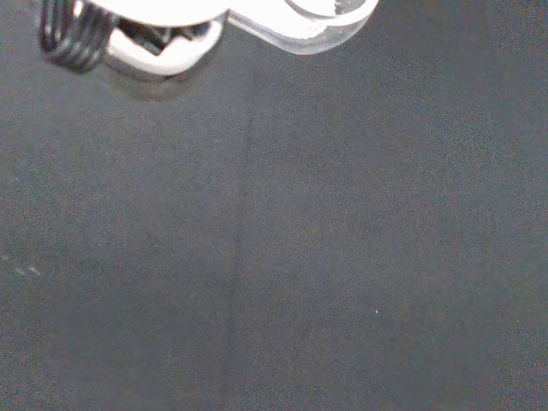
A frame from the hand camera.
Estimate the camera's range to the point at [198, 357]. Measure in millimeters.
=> 260 mm
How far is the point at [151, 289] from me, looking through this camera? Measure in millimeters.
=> 266 mm
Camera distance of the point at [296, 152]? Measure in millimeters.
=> 334 mm
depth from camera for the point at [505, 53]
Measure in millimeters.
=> 458 mm
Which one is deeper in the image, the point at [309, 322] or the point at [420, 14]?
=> the point at [420, 14]
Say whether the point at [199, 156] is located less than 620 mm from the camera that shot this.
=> yep
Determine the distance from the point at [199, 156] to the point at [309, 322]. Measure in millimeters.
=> 115 mm
